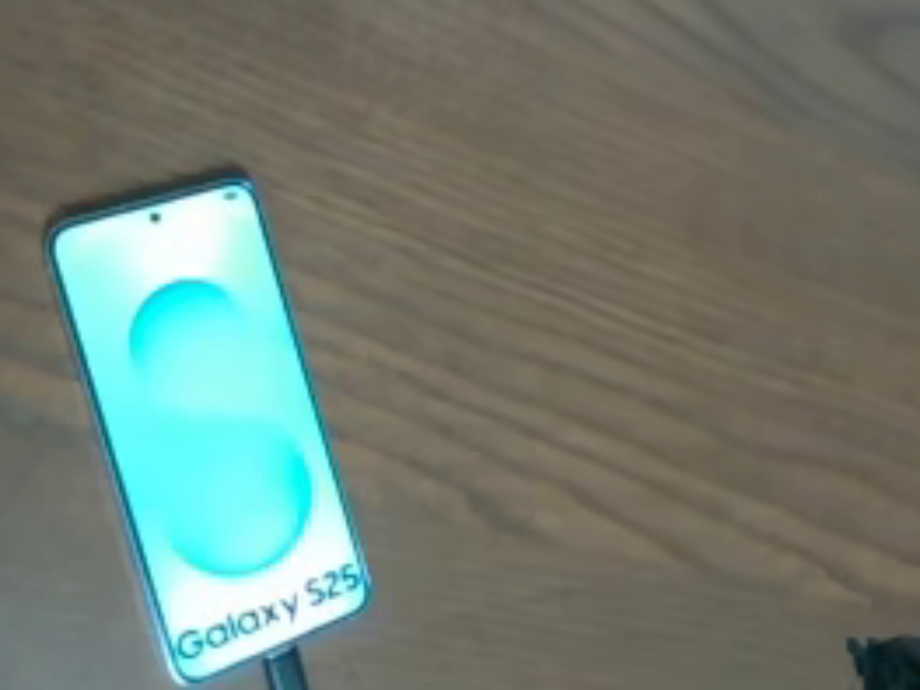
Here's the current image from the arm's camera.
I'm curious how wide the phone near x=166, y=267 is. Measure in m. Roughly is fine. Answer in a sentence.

The width across the phone near x=166, y=267 works out to 0.07 metres.

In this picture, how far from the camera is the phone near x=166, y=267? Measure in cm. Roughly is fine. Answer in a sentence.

Along the camera's viewing axis, the phone near x=166, y=267 is 35 centimetres out.

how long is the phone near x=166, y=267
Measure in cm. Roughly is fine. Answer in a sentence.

In the real world, the longest dimension of the phone near x=166, y=267 is about 15 centimetres.

